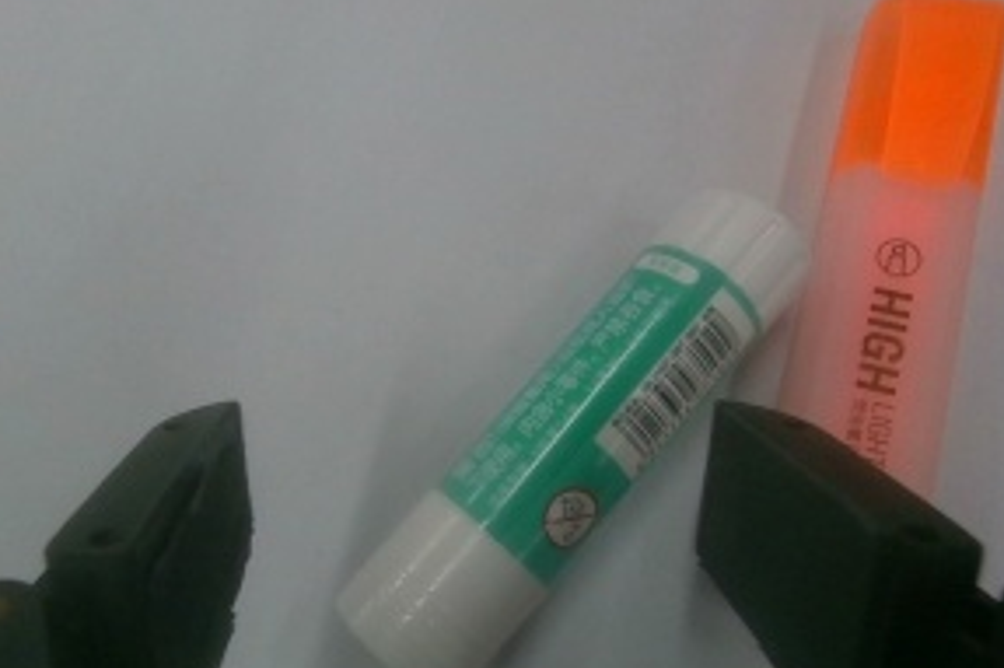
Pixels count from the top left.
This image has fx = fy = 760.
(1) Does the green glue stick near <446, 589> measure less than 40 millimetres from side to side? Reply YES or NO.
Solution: YES
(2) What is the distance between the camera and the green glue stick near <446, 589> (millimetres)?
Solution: about 117 millimetres
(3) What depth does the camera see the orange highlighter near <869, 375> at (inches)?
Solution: about 4.9 inches
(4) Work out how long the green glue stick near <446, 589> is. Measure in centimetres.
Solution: about 9.6 centimetres
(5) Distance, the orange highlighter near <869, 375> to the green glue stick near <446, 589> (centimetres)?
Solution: about 7.8 centimetres
